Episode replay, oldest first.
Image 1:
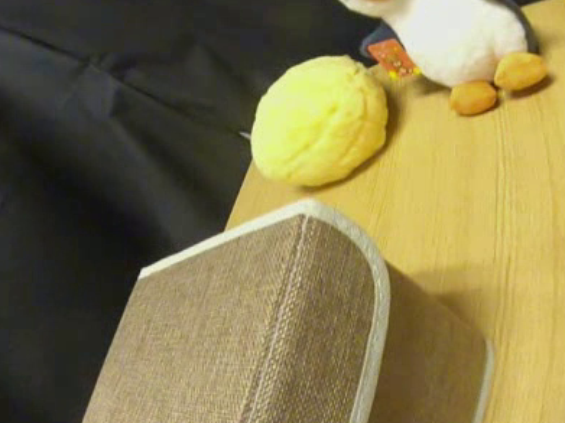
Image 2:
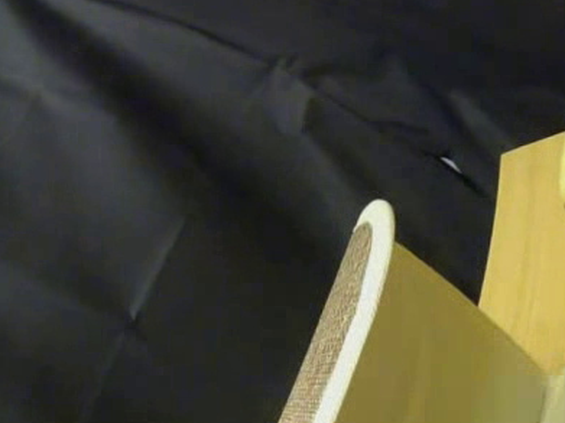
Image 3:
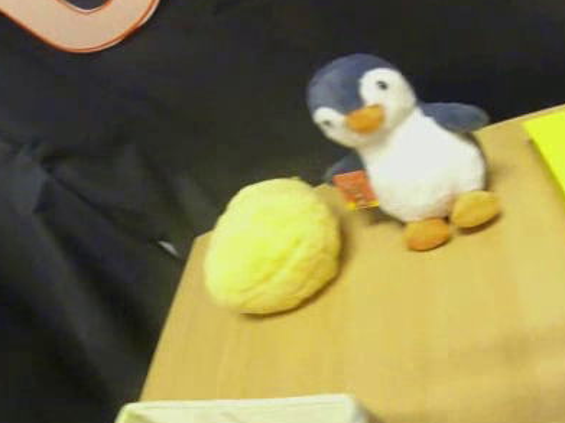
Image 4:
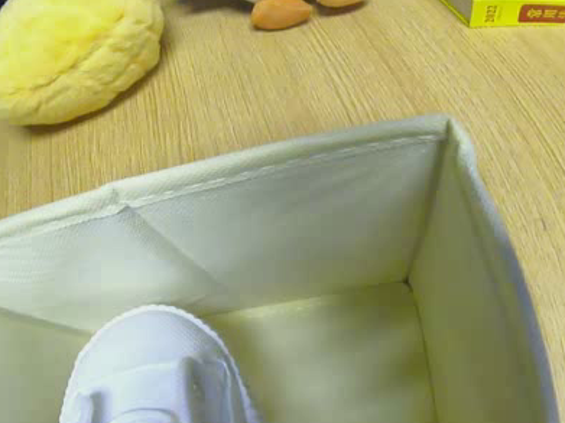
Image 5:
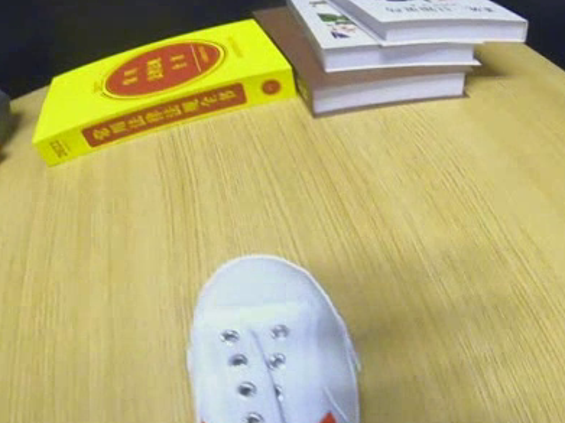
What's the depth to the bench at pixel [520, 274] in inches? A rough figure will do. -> 11
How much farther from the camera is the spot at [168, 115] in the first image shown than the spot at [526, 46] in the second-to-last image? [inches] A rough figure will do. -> 26
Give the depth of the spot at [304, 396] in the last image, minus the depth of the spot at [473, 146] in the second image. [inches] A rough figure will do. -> -28
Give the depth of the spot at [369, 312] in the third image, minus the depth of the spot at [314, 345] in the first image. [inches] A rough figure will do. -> 11
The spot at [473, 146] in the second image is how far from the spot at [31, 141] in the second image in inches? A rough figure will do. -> 33
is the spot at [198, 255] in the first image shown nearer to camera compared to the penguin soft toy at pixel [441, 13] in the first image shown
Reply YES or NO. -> YES
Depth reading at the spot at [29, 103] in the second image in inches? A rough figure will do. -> 33
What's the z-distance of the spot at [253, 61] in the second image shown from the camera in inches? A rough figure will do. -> 36
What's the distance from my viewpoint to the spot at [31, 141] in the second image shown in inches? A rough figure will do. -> 31
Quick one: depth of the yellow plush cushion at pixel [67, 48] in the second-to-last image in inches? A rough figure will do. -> 12
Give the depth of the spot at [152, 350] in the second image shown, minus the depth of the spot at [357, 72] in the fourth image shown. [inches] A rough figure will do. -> 14
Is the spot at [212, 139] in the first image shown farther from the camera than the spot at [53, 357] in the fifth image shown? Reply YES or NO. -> YES
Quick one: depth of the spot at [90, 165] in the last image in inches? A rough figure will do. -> 17
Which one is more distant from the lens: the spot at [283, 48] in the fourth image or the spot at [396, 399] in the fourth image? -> spot at [283, 48] in the fourth image
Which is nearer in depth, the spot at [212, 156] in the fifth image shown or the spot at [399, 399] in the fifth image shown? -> spot at [399, 399] in the fifth image shown
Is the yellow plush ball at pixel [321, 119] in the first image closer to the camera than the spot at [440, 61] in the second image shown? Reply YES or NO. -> YES
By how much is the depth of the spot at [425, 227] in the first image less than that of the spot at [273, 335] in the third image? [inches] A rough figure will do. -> 4
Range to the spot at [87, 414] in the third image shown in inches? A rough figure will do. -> 32
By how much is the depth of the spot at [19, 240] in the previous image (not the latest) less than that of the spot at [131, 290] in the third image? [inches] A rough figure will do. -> 33
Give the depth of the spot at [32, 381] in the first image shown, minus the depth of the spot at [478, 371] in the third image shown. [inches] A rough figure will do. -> 17
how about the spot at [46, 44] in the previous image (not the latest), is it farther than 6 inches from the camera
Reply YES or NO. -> YES
